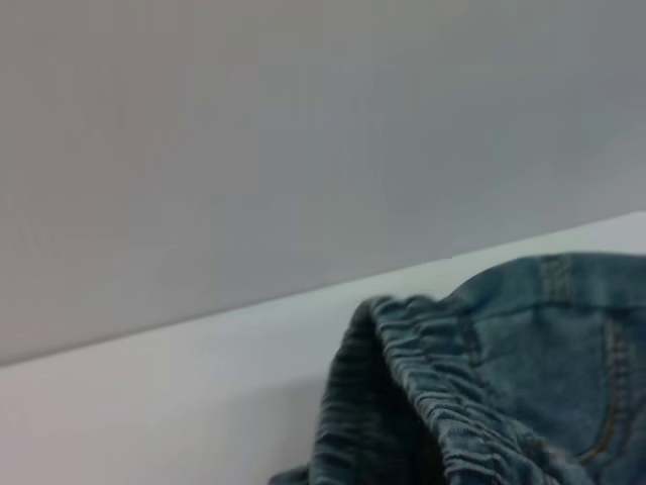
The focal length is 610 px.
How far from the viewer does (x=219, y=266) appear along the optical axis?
34.6 cm

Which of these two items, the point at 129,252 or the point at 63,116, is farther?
the point at 129,252

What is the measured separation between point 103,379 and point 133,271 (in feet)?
0.199

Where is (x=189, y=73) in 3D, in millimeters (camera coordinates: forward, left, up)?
(272, 56, 76)

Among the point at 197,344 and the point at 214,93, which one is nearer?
the point at 214,93

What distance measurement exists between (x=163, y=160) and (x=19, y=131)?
0.061 metres

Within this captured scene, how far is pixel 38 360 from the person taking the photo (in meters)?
0.347

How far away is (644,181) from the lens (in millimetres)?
411

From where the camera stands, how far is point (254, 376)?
329mm

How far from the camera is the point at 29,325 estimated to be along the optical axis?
333mm

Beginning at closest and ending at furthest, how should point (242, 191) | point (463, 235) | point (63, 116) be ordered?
point (63, 116) < point (242, 191) < point (463, 235)

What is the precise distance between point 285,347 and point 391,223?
0.315ft

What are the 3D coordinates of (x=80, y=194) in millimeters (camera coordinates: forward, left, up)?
(293, 112, 24)

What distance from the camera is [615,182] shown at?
0.403m

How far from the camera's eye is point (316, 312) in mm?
365

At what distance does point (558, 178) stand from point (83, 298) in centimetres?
28.9

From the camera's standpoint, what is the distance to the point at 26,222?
0.966 feet

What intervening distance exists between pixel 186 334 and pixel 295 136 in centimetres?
13.3

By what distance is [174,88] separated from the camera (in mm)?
274

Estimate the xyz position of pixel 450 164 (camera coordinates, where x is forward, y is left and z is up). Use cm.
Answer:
(35.1, -7.7, 4.6)

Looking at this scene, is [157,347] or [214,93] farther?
[157,347]

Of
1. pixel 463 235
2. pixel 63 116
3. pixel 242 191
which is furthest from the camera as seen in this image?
pixel 463 235

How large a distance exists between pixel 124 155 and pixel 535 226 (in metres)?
0.263
